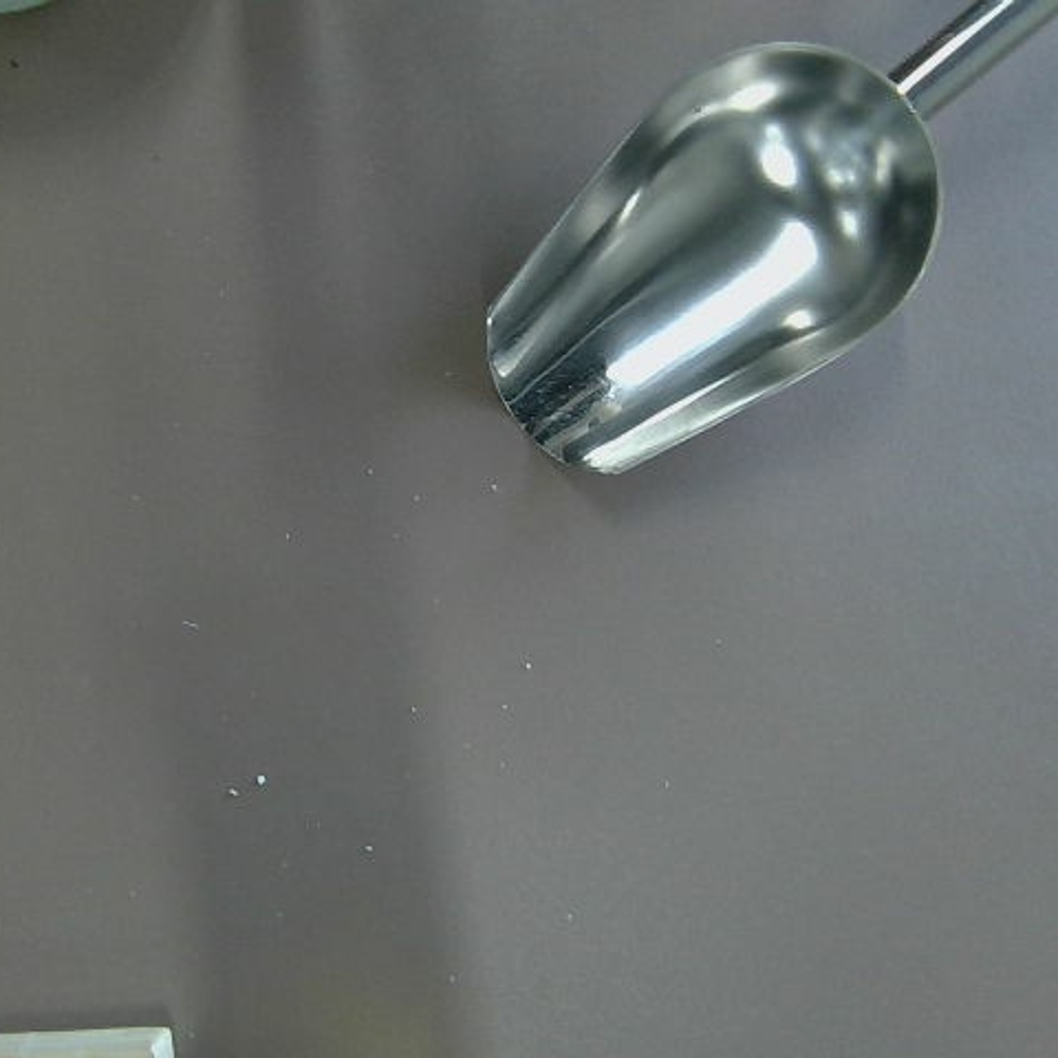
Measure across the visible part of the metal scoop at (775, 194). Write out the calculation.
Physical size ≈ 9.5 cm
Edges: (673, 92), (891, 310)
Size in pixels = √((891 − 673)² + (310 − 92)²) = 308 px
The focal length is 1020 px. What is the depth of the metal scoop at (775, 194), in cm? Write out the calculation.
Distance = focal length × physical size / size in pixels = 1020 × 9.5 / 308 = 31.5 cm
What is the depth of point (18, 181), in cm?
37.2
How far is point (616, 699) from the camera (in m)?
0.35
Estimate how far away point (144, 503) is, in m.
0.36
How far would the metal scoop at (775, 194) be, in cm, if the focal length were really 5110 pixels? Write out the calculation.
Distance = focal length × physical size / size in pixels = 5110 × 9.5 / 308 = 157.6 cm
